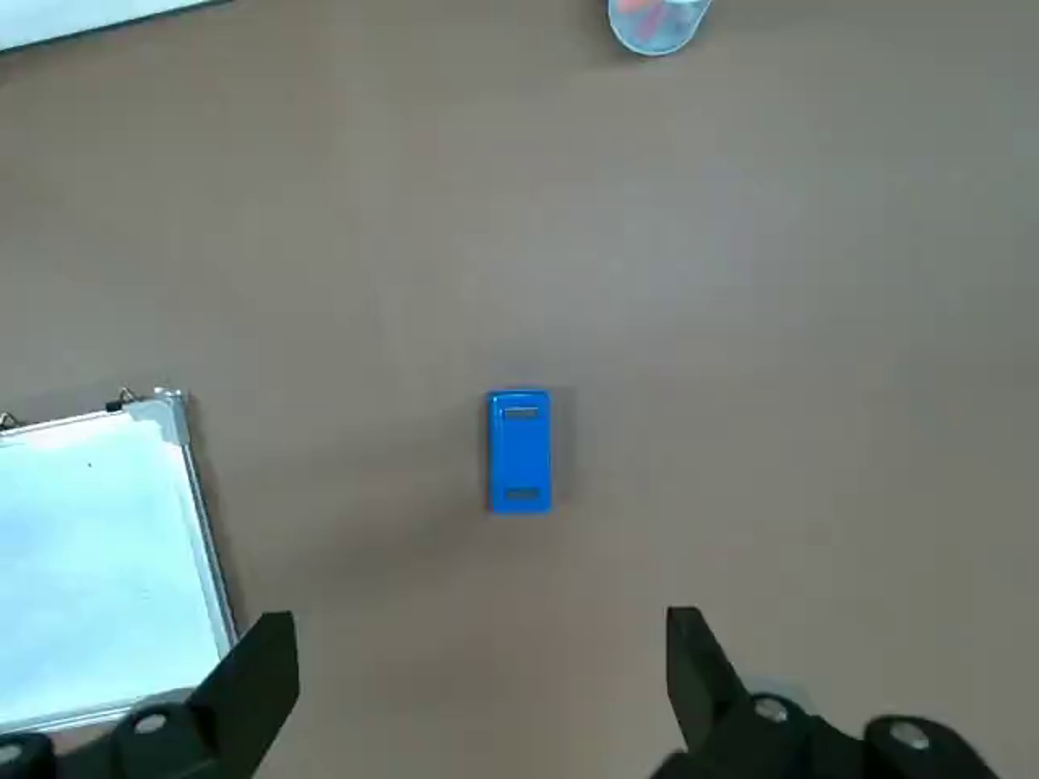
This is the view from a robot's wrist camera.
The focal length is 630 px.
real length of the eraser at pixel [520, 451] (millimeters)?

110 mm

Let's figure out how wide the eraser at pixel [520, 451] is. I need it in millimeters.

55 mm

